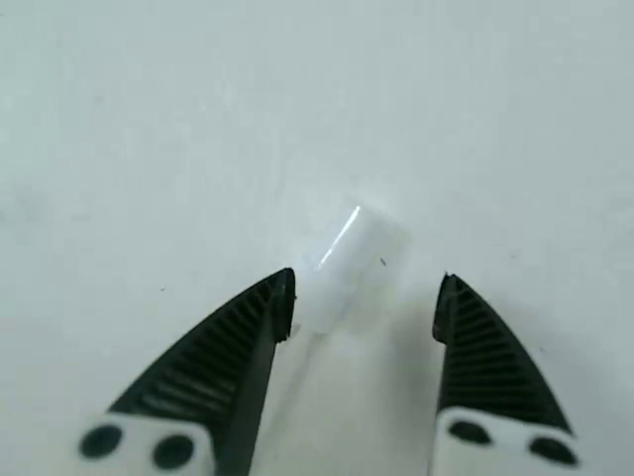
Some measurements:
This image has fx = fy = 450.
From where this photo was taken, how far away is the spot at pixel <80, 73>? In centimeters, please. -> Approx. 22.9 cm.
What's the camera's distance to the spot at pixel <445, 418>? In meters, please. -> Approx. 0.079 m.
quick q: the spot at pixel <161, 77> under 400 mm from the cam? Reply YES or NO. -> YES.
